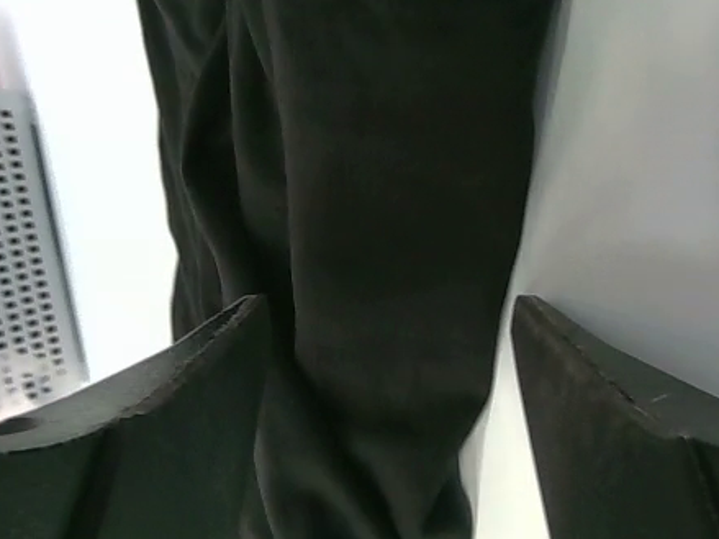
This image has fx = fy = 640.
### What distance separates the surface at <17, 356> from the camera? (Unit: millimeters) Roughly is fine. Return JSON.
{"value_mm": 531}

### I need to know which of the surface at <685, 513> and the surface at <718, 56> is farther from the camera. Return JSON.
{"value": "surface at <718, 56>"}

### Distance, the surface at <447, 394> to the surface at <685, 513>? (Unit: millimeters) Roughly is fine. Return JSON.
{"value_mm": 97}

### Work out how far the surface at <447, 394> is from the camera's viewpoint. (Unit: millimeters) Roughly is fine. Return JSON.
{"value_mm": 157}

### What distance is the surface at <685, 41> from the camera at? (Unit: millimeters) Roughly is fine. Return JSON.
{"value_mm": 100}

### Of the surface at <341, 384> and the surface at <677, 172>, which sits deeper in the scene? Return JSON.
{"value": "surface at <341, 384>"}

